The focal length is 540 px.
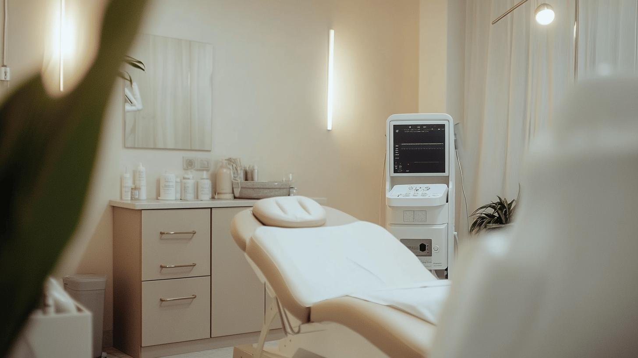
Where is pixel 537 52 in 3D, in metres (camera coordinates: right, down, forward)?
(1.66, -0.96, 4.12)

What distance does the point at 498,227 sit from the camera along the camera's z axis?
400 cm

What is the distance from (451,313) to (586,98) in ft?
0.71

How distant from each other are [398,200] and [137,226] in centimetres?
163

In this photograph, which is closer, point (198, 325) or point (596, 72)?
point (596, 72)

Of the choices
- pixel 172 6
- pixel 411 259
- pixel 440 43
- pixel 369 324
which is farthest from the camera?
pixel 440 43

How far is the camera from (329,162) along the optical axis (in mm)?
4480

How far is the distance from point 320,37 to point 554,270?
4189mm

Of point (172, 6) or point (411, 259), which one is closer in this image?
point (411, 259)

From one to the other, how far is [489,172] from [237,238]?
2.76 meters

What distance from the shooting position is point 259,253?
6.77 feet

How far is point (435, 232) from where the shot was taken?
3535 millimetres

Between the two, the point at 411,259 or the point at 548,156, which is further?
the point at 411,259

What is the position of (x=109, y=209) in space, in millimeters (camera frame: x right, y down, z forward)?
(-1362, 198, 3525)

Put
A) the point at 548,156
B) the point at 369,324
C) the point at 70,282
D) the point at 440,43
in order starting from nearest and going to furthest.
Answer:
the point at 548,156, the point at 369,324, the point at 70,282, the point at 440,43

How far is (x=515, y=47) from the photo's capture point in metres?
4.28

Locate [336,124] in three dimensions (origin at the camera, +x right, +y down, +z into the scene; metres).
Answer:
(0.15, -0.45, 4.54)

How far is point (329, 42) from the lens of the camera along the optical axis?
4.49m

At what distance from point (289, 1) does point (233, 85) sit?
87 centimetres

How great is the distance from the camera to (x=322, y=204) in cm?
402

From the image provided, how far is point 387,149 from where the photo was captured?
389 cm

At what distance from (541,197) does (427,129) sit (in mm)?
3511

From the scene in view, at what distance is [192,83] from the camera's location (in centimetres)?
378
